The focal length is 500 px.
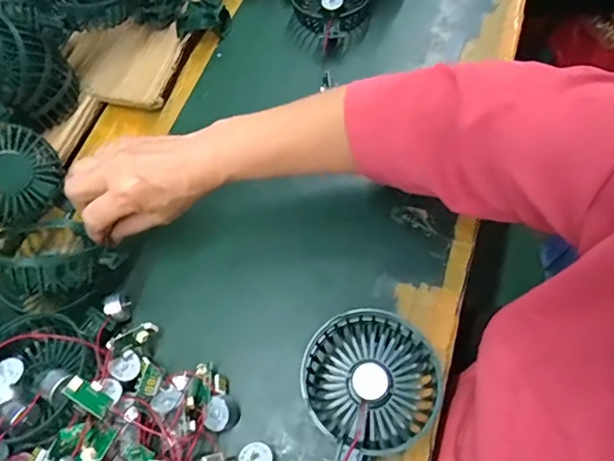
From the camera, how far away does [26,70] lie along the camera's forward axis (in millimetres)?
426

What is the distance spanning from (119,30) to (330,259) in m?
0.36

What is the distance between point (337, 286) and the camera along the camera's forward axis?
0.42m

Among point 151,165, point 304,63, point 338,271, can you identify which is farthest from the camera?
point 304,63

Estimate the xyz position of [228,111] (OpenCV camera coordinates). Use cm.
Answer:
(-8.4, -12.7, 52.3)

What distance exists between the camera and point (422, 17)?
54.1cm

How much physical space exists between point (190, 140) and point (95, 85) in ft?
0.69

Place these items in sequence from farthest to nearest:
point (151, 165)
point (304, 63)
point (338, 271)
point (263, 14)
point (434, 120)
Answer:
point (263, 14) > point (304, 63) > point (338, 271) > point (151, 165) > point (434, 120)

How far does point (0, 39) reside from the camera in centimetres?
40.4

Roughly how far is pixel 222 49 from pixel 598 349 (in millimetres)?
462

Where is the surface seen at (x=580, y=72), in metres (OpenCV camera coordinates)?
(0.162, -0.094, 0.299)

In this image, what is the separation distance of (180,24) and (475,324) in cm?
47.7

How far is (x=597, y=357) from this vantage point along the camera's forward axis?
270 mm

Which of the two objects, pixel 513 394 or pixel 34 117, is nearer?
pixel 513 394

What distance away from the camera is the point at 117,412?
1.116 ft

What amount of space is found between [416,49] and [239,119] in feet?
0.81

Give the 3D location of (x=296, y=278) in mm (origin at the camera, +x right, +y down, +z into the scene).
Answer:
(-9, 40, 424)

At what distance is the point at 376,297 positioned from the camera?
409 mm

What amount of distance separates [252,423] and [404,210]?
0.702ft

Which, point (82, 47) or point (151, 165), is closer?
point (151, 165)

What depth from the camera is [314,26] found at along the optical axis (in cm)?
53.5

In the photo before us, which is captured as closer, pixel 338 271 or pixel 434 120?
pixel 434 120

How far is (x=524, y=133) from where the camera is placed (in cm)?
29.6
